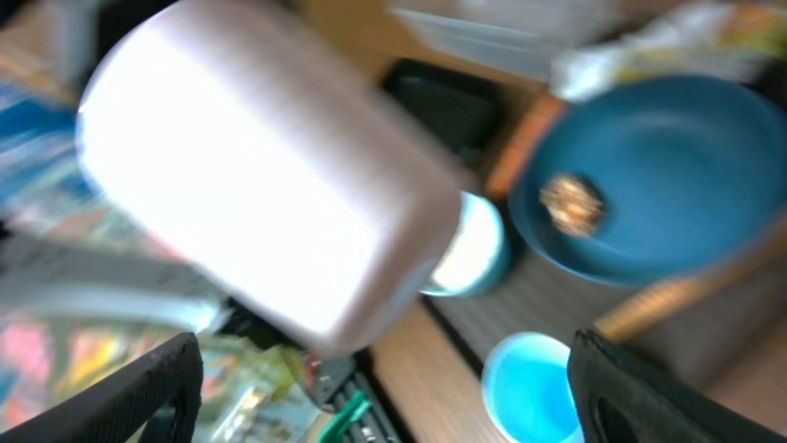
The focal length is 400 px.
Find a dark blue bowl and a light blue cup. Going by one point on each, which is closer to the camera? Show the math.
Dark blue bowl: pixel (673, 142), depth ≈ 36.3 cm
Light blue cup: pixel (529, 400), depth ≈ 8.0 cm
Depths: 8.0 < 36.3
Closer: light blue cup
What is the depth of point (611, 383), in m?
0.052
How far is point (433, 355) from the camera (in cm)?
44.0
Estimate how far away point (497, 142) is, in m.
0.504
